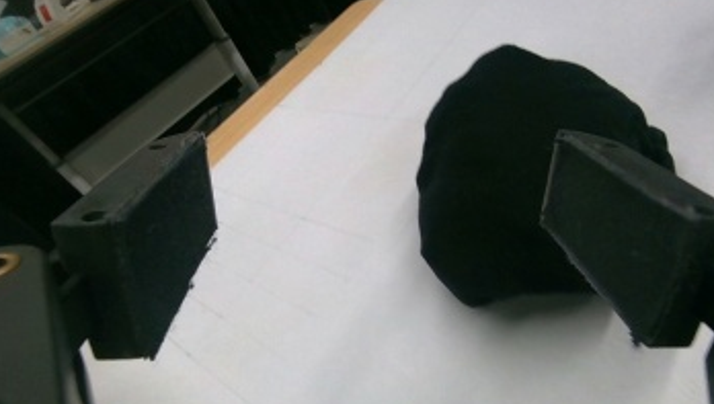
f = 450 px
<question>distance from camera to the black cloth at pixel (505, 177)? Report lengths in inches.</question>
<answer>The distance from the camera to the black cloth at pixel (505, 177) is 7.8 inches.</answer>
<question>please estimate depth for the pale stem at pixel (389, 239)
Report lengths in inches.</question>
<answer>There isn't a pale stem in this view.</answer>
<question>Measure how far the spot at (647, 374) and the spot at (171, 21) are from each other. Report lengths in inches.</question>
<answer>distance from the spot at (647, 374) to the spot at (171, 21) is roughly 73.4 inches</answer>
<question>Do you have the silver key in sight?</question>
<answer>no</answer>
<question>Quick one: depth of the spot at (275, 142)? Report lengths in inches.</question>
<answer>The spot at (275, 142) is at a depth of 17.1 inches.</answer>
